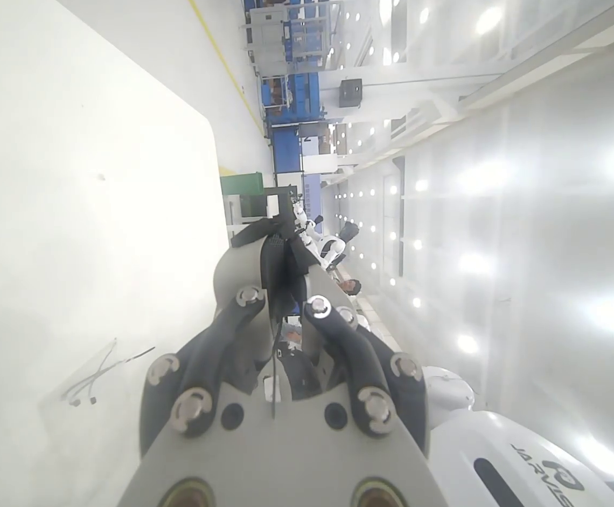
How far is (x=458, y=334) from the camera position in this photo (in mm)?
4746

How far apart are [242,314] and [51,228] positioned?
0.878 ft

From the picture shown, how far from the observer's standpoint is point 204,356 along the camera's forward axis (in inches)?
2.80

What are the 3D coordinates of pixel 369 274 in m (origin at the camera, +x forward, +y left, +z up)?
(6.835, -1.688, -0.566)

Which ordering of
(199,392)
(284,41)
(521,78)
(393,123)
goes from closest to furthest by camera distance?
1. (199,392)
2. (521,78)
3. (284,41)
4. (393,123)

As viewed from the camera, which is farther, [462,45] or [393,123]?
[393,123]

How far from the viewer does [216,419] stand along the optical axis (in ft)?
0.199

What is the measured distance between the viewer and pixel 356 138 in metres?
6.322

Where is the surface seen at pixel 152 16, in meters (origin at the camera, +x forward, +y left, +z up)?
(1.549, 1.094, 1.664)

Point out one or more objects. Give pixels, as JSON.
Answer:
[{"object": "thin black zip tie", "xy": [274, 382]}]

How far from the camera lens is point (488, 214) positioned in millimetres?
4045

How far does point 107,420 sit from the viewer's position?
0.277 meters

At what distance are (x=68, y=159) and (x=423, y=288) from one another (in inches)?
231.29

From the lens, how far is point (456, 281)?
183.65 inches

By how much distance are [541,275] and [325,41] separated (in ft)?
17.296

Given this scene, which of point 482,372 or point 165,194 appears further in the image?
point 482,372

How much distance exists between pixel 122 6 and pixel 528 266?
5.077m

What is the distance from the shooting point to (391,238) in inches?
245.83
